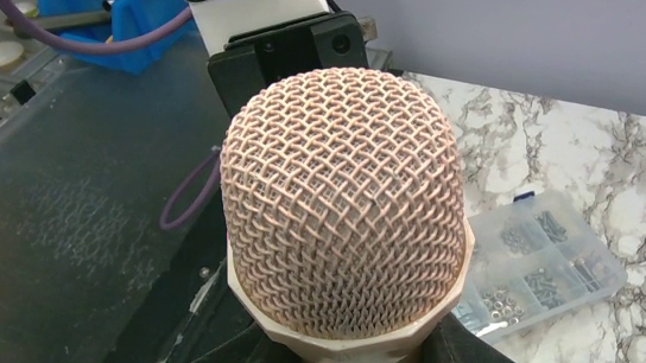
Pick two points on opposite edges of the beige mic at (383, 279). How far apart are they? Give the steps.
Real size ~ 4.2 cm
Edge pixels: (234, 290), (465, 274)
Size in the image = sqrt((465 - 234)**2 + (290 - 274)**2) = 232 px
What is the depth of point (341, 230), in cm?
6.8
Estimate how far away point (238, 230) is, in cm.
7.5
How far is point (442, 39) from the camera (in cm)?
72.1
